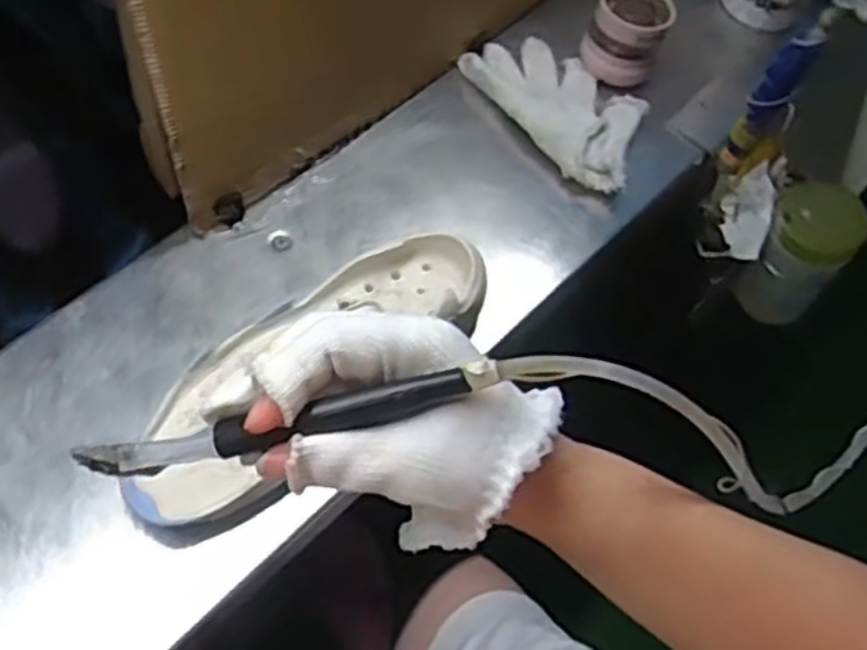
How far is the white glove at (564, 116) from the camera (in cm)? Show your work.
Edge pixels: (458, 59), (625, 164)
Actual size across the view ≈ 17.3 cm
Size in pixels = sqrt((625 - 458)^2 + (164 - 59)^2) = 197 px
Focal length ≈ 880 px
Depth = focal length * actual size / size in pixels = 880 * 17.3 / 197 = 77.3 cm
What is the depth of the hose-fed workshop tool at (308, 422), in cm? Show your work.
Edge pixels: (87, 469), (493, 382)
Actual size across the view ≈ 15.8 cm
Size in pixels = sqrt((493 - 87)^2 + (469 - 382)^2) = 415 px
Depth = focal length * actual size / size in pixels = 880 * 15.8 / 415 = 33.5 cm
